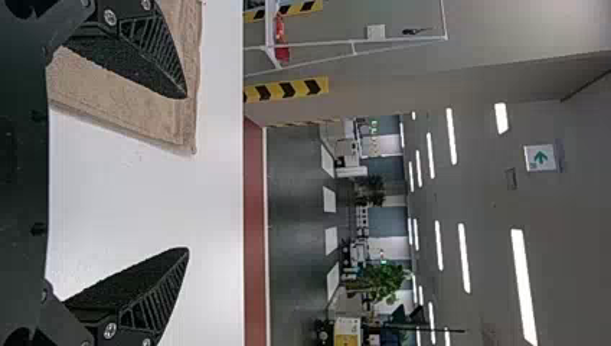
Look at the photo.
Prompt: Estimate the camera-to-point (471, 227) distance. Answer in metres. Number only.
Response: 5.39

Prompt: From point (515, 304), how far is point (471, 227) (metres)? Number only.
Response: 1.72

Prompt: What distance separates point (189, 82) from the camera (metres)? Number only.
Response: 0.47

